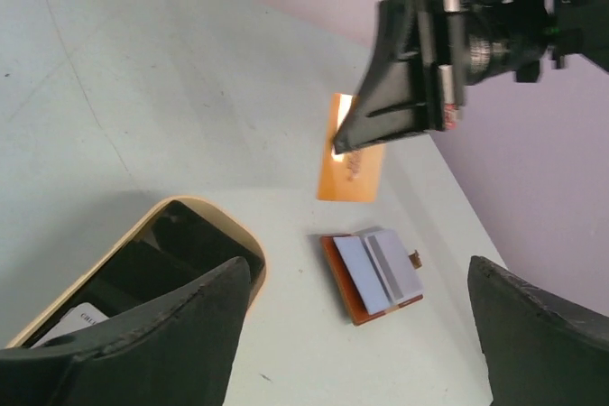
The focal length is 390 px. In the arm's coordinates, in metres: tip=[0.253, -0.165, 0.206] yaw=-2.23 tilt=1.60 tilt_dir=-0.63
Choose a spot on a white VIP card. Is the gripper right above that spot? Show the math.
White VIP card: at (85, 316)
Where the gripper would land: (163, 394)
Offset right in the picture: about -0.066 m
Offset up in the picture: about 0.023 m
Picture right, in the arm's axes = (cos(yaw), sin(yaw)) = (cos(-2.23), sin(-2.23)) = (-0.612, -0.790)
Picture up, in the arm's axes = (-sin(yaw), cos(yaw)) = (0.790, -0.612)
Move = offset right * picture right + offset up * picture up = -0.066 * (-0.612, -0.790) + 0.023 * (0.790, -0.612) = (0.059, 0.038) m
Goal = tip + move = (0.253, -0.165) + (0.059, 0.038) = (0.312, -0.127) m
Distance to move = sqrt(0.059^2 + 0.038^2) = 0.070 m
Lined up (within 0.02 m)? 0.070 >= 0.02, so no
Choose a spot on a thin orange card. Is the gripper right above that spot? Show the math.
Thin orange card: at (350, 171)
Where the gripper would land: (163, 394)
Offset right in the picture: about 0.050 m
Offset up in the picture: about 0.150 m
Picture right, in the arm's axes = (cos(yaw), sin(yaw)) = (cos(-2.23), sin(-2.23)) = (-0.612, -0.790)
Picture up, in the arm's axes = (-sin(yaw), cos(yaw)) = (0.790, -0.612)
Move = offset right * picture right + offset up * picture up = 0.050 * (-0.612, -0.790) + 0.150 * (0.790, -0.612) = (0.088, -0.131) m
Goal = tip + move = (0.253, -0.165) + (0.088, -0.131) = (0.341, -0.296) m
Distance to move = sqrt(0.088^2 + (-0.131)^2) = 0.158 m
Lined up (within 0.02 m)? 0.158 >= 0.02, so no
